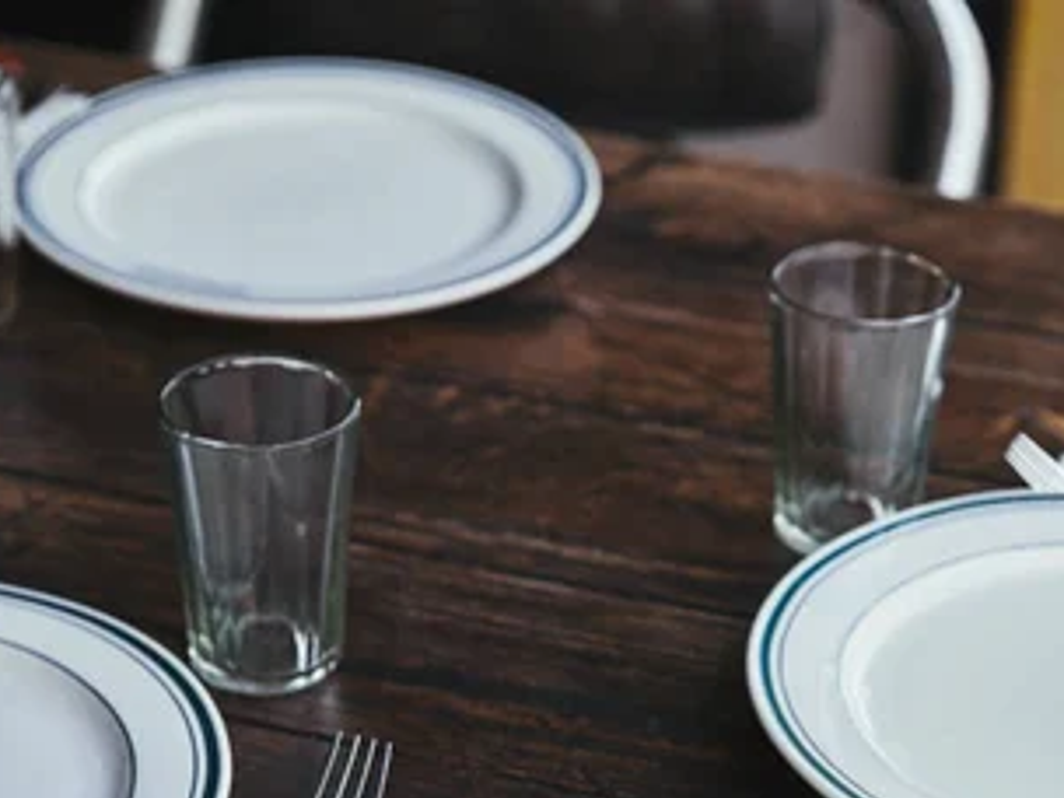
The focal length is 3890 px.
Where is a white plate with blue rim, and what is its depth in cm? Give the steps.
Position in the image: (306, 187)
Edge pixels: (19, 194), (600, 187)
Span in the image = √((600 − 19)² + (194 − 187)²) = 581 px
Physical span ≈ 26.0 cm
Distance from the camera = focal length × physical span ÷ span in the image = 3890 × 26.0 ÷ 581 = 174.1 cm
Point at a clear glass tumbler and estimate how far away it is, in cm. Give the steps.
Position in the image: (264, 516)
Edge pixels: (257, 355), (271, 694)
Span in the image = √((271 − 257)² + (694 − 355)²) = 339 px
Physical span ≈ 12.1 cm
Distance from the camera = focal length × physical span ÷ span in the image = 3890 × 12.1 ÷ 339 = 138.8 cm
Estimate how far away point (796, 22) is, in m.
2.119
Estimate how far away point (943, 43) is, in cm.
202.4
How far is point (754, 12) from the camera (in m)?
2.111
